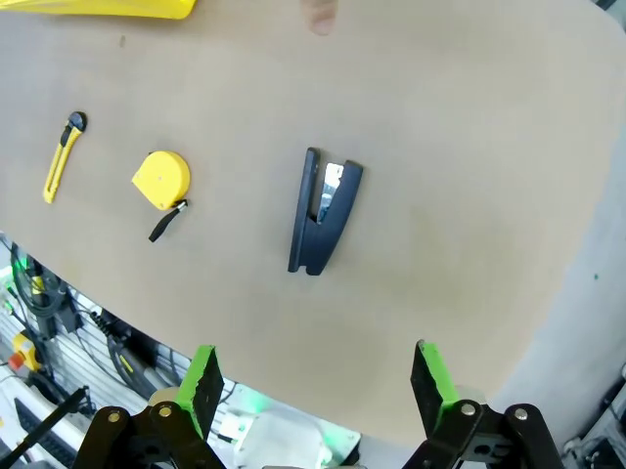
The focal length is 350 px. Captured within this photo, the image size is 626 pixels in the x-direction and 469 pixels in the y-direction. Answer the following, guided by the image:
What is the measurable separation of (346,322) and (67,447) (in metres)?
0.909

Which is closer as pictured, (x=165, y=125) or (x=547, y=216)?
(x=547, y=216)

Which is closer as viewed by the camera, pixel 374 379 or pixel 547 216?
pixel 547 216

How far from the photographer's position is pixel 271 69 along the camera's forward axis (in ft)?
1.078

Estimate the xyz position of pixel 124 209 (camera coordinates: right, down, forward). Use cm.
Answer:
(-23.5, -4.2, 39.7)

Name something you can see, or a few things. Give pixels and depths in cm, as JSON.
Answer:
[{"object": "black stapler", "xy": [323, 210], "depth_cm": 32.7}, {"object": "yellow-and-black utility knife", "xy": [64, 156], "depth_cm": 39.0}, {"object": "yellow tape measure", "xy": [162, 180], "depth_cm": 35.4}]

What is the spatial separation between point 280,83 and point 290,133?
0.175 feet

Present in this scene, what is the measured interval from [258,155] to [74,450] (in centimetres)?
94.6

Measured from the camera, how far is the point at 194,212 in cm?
37.9

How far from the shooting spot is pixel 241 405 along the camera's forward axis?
58.6 cm

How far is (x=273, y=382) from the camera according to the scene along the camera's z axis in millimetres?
410

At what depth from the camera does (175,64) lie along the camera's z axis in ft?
1.130

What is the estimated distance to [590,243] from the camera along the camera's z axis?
107.0 centimetres

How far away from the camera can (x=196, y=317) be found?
0.410 m

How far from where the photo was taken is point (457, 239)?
333mm

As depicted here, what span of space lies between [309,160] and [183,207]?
150 mm

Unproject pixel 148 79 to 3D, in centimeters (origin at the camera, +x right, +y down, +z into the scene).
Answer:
(-19.4, -19.3, 35.4)
